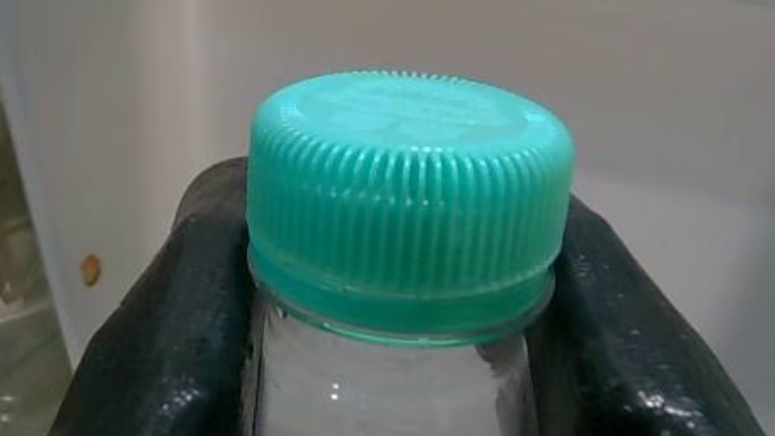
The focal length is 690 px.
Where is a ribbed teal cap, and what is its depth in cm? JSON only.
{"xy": [409, 195], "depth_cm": 5.8}
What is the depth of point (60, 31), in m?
0.22
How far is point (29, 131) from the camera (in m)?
0.23
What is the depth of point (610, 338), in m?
0.06
